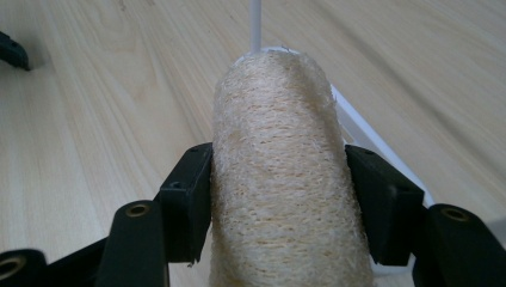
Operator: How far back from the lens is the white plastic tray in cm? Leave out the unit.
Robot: 16.8
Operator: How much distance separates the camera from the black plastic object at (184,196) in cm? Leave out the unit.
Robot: 8.0
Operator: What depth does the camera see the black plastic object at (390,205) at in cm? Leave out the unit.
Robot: 7.9
